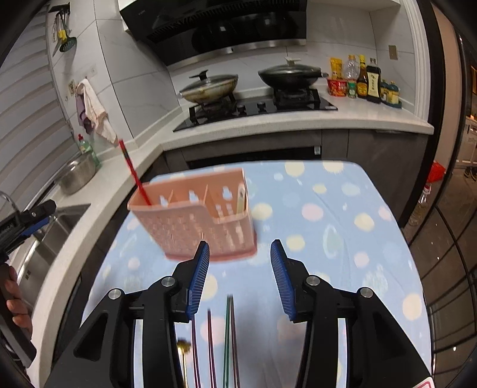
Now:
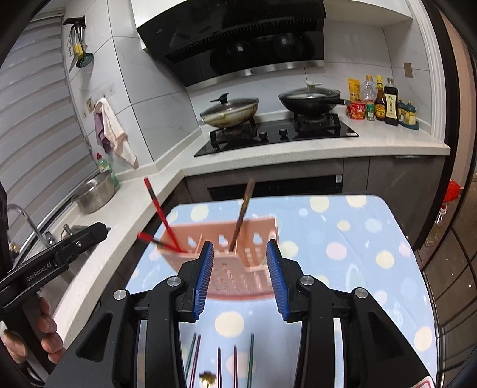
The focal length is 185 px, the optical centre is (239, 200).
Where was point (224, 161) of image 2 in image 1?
[202, 134]
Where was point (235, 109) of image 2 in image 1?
[214, 84]
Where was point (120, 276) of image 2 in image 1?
[99, 249]
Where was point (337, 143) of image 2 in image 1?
[315, 115]
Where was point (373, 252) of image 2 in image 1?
[351, 214]
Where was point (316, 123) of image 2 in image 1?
[295, 97]
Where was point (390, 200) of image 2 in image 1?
[371, 173]
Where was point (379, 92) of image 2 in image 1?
[361, 71]
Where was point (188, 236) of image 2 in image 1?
[160, 195]
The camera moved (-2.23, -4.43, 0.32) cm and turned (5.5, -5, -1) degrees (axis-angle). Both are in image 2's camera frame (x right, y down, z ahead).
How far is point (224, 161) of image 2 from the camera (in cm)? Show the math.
Same point in image 1: (202, 134)
Lens distortion: small
With the camera's turn undone = (202, 134) rotated by (-5.5, 5, 1) degrees = (220, 154)
Parallax in y = 154 − 161 = -7 px, too small to triangulate
Depth ≈ 71.7 cm
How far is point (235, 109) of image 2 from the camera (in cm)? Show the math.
Same point in image 1: (214, 84)
Lens distortion: too large to triangulate
Depth ≈ 78.3 cm
